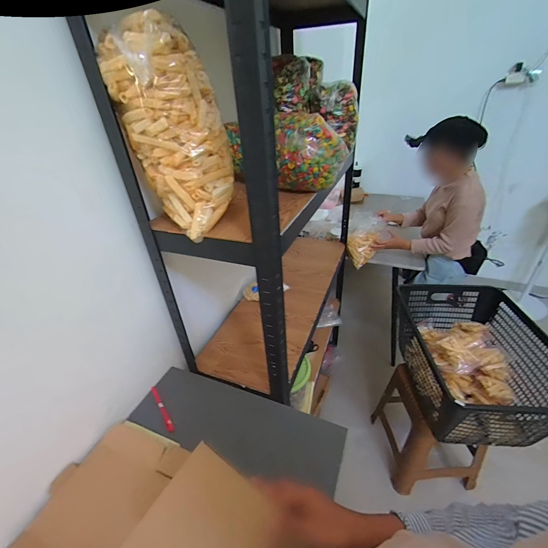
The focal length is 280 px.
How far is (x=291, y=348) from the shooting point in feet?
2.784

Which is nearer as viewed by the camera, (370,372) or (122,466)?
(122,466)

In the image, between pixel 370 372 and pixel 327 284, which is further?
pixel 370 372

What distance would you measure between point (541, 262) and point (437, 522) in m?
2.210

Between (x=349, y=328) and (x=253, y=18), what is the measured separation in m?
2.059

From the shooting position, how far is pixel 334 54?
991 mm

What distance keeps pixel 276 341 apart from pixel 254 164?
37.1 centimetres

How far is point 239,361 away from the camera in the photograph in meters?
0.830

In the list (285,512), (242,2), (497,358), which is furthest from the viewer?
(497,358)

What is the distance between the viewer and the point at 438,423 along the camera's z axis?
3.168 ft

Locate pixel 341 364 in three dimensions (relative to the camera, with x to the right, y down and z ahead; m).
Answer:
(0.384, 0.510, 1.587)

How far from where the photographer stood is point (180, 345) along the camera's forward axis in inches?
30.91

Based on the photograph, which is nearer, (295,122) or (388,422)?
(295,122)

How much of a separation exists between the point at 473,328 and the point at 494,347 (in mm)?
89

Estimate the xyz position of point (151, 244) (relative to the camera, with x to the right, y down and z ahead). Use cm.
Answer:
(-25.7, -6.3, 59.0)

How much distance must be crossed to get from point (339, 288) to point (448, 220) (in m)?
0.583

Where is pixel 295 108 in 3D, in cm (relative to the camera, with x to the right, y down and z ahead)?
(6.6, -51.1, 86.0)

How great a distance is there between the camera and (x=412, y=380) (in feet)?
3.638

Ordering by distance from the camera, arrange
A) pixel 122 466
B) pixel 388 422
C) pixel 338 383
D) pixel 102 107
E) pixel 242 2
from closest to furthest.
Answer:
pixel 242 2 → pixel 102 107 → pixel 122 466 → pixel 388 422 → pixel 338 383

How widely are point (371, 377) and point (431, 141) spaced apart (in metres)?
1.245

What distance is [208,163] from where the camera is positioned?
496 millimetres

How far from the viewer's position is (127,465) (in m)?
0.568

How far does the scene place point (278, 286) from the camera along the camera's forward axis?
55.1 centimetres
